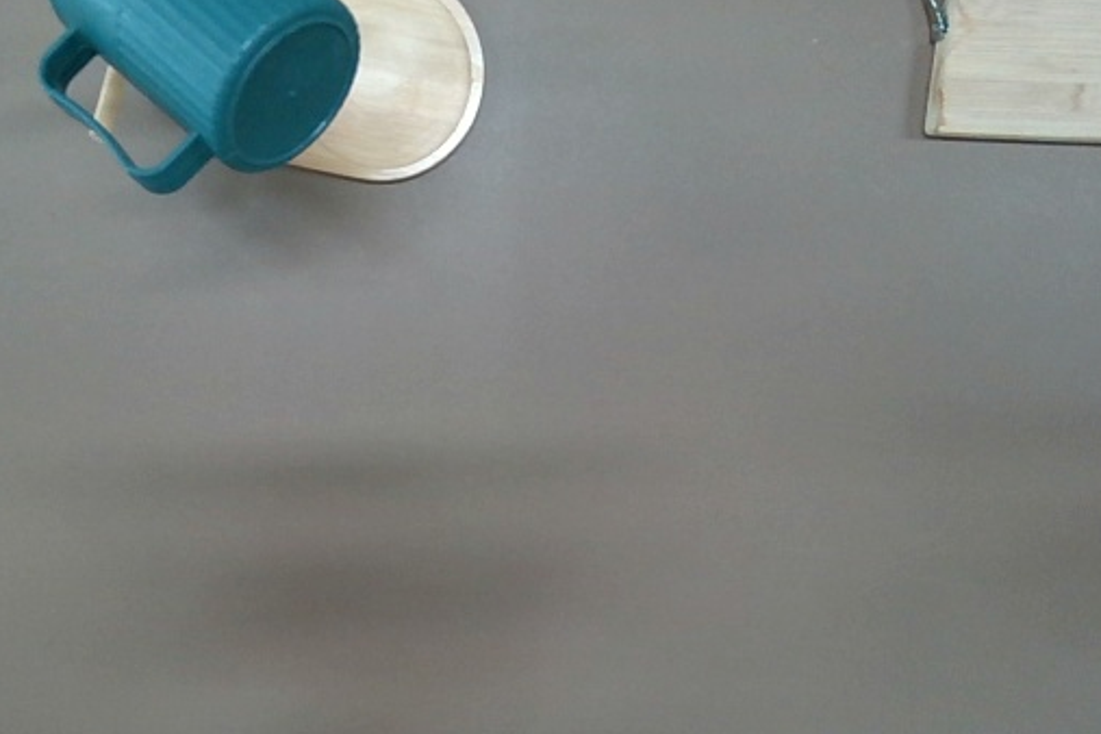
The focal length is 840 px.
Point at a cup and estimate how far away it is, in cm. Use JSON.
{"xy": [196, 5], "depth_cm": 29.7}
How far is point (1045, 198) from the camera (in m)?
0.598
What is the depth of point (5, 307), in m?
0.575
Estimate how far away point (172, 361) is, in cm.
58.9
